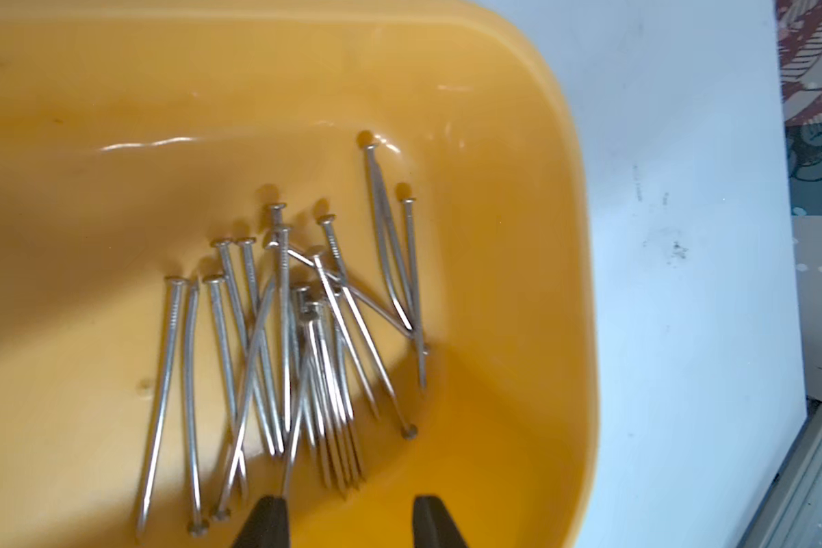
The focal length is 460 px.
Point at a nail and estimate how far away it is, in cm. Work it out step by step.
Position in the image: (174, 282)
Edge pixels: (145, 525), (177, 277)
Size in pixels = √((177 - 145)² + (525 - 277)²) = 250 px
Physical size ≈ 7.1 cm
Distance = focal length × physical size / size in pixels = 460 × 7.1 / 250 = 13.1 cm
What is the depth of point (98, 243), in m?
0.127
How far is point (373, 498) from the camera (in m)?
0.176
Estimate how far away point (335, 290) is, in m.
0.166
